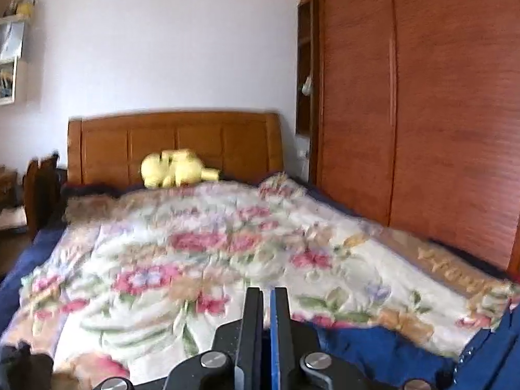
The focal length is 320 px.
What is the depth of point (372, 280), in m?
0.823
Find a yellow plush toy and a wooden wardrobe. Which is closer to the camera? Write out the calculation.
Yellow plush toy: pixel (170, 168), depth: about 174.4 cm
Wooden wardrobe: pixel (432, 123), depth: about 101.7 cm
Compare the depths: 101.7 < 174.4
Answer: wooden wardrobe
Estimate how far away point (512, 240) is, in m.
0.745
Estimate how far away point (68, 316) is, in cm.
61.2
